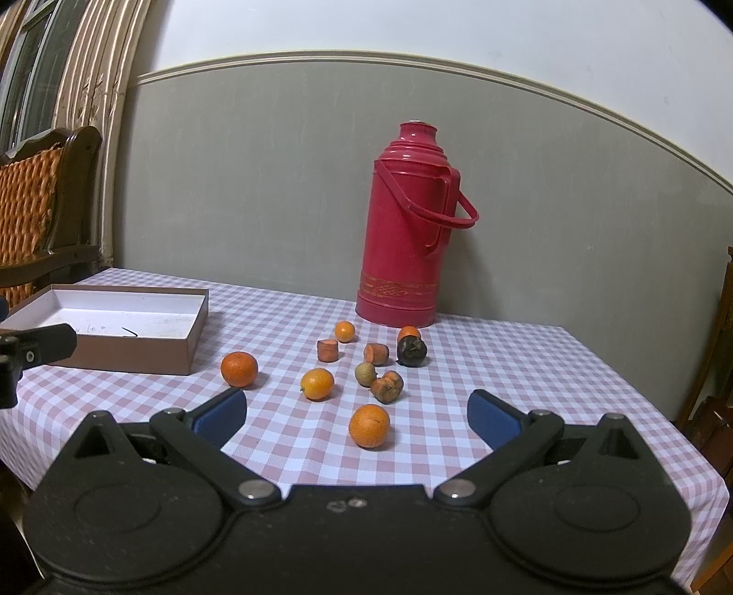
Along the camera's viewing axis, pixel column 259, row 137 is 26.8 inches out.
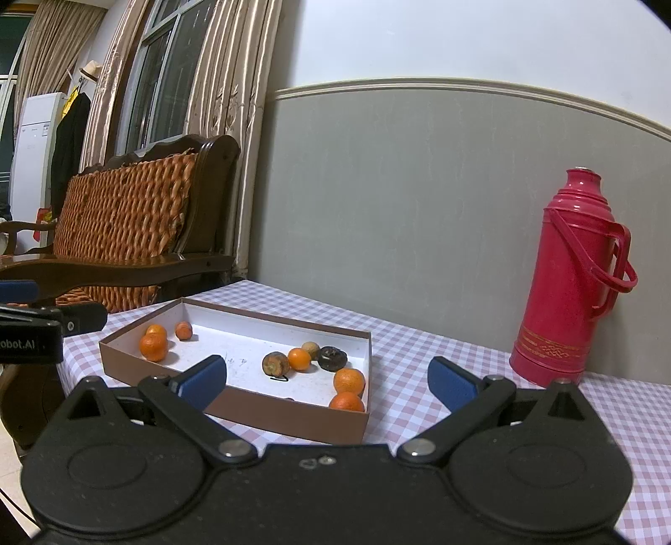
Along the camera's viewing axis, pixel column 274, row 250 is 33.7 inches out.
